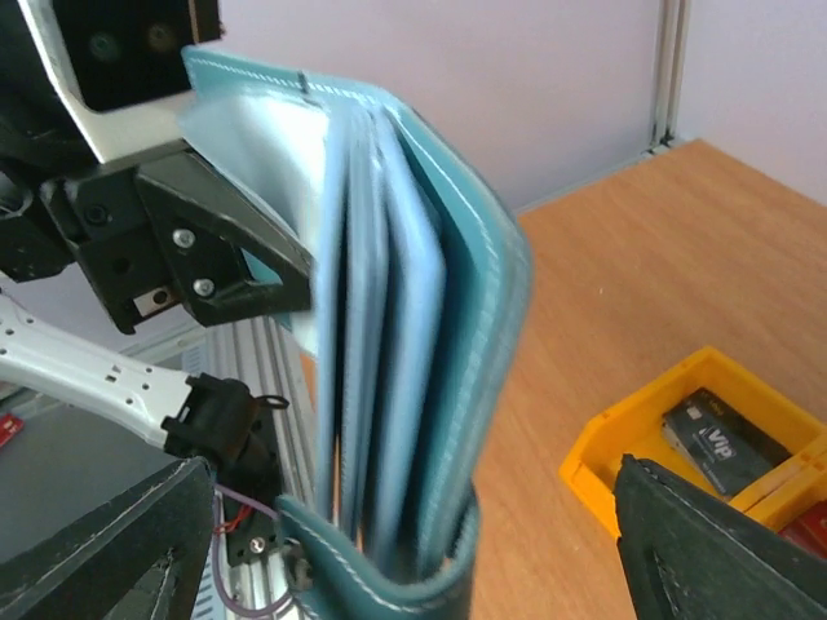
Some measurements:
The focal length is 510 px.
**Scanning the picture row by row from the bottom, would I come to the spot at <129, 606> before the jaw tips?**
Yes.

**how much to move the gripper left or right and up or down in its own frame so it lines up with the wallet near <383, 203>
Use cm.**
The gripper should go 0.5 cm left and 5.0 cm up.

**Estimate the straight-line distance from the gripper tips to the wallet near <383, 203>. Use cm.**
I'd put it at 5.2 cm.

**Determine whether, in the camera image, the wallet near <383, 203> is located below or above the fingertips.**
In the camera image, the wallet near <383, 203> is above the fingertips.

